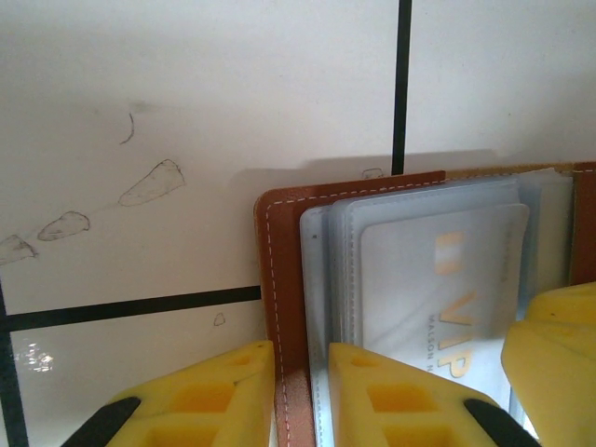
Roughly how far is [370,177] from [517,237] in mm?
46

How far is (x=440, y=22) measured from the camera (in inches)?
3.96

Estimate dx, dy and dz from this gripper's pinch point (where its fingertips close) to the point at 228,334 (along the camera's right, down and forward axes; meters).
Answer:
(-0.019, -0.005, 0.004)

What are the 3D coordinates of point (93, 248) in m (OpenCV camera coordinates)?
(-0.046, 0.005, 0.083)

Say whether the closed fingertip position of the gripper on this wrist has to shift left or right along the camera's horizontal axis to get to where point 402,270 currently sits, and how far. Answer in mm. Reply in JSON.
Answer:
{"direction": "right", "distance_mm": 25}

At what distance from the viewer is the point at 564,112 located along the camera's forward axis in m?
0.12

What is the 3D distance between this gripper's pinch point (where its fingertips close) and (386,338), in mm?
22

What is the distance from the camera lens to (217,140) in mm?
88

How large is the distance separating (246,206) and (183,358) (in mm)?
43

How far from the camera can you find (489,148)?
0.11 meters

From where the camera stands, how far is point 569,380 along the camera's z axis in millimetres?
79

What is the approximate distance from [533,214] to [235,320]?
0.09 metres

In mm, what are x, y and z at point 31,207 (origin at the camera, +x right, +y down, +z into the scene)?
(-57, -4, 78)

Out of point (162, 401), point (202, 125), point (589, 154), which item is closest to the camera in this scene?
point (162, 401)

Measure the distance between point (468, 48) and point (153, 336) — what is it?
11.7 centimetres

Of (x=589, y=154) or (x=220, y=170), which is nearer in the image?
(x=220, y=170)

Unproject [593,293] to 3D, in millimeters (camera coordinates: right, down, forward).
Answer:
(84, 19, 104)

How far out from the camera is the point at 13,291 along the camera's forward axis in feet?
0.26

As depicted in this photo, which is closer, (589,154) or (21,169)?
(21,169)

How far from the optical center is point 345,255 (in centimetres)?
8.7

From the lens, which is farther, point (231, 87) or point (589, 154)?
point (589, 154)

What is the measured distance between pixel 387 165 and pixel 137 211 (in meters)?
0.07

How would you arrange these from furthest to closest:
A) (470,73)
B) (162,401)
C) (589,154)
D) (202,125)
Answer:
(589,154)
(470,73)
(202,125)
(162,401)

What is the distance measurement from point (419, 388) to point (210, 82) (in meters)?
0.08

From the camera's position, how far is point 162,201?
0.283 feet

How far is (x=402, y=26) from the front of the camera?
0.10m

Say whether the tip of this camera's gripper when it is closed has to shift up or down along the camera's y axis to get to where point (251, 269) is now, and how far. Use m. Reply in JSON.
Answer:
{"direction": "up", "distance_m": 0.023}
